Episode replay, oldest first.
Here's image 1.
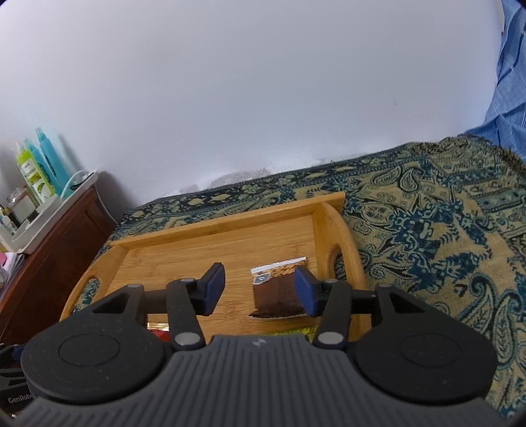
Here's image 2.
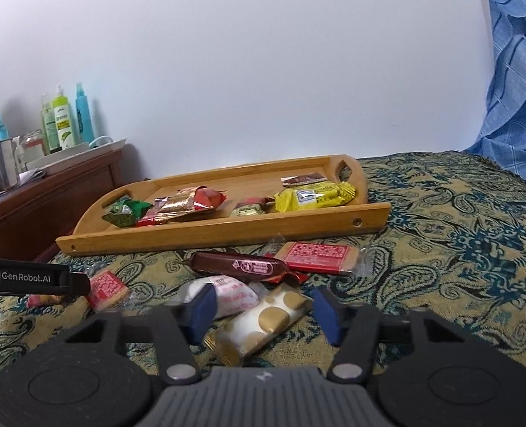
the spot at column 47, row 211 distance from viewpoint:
41.3 cm
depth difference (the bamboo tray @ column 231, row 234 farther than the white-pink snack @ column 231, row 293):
8.3 cm
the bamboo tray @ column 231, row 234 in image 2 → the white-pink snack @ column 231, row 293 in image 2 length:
9.0 cm
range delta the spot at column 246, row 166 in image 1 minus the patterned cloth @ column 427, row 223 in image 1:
27.8 cm
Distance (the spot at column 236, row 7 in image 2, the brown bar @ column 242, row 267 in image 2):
65.7 cm
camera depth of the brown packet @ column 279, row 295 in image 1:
19.6 cm
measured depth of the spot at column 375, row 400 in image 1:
3.4 cm
